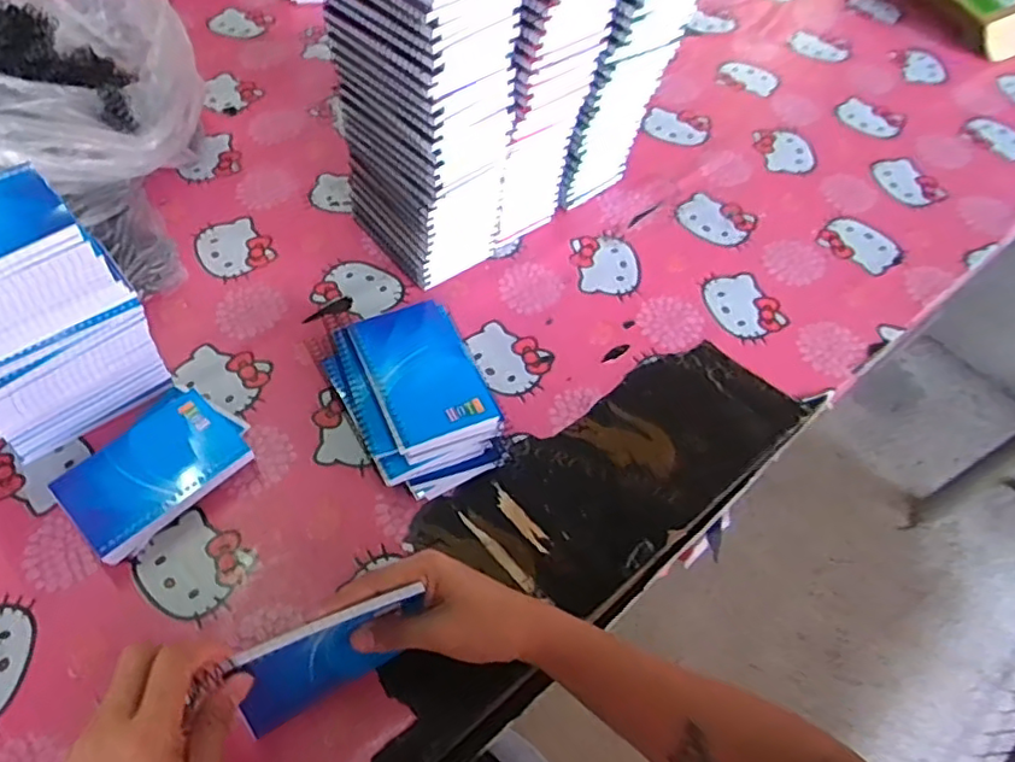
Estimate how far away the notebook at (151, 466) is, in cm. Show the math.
Endpoints: (79, 531), (229, 415)
Real size ≈ 15.3 cm
Size in the image = √((229 - 79)² + (531 - 415)²) = 190 px
Focal length ≈ 690 px
Distance from the camera = focal length × real size / size in the image = 690 × 15.3 / 190 = 55.6 cm
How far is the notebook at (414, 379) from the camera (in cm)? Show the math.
Endpoints: (393, 310), (455, 442)
Real size ≈ 11.9 cm
Size in the image = √((455 - 393)² + (442 - 310)²) = 146 px
Distance from the camera = focal length × real size / size in the image = 690 × 11.9 / 146 = 56.2 cm
